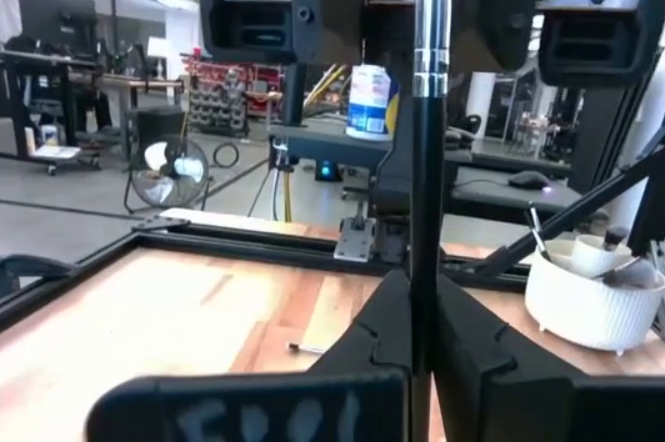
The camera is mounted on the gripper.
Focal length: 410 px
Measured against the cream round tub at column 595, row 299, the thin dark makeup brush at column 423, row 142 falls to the left in the image.
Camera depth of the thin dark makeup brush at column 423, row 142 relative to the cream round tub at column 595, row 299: closer.
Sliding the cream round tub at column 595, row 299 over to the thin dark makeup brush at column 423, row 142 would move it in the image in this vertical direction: up.
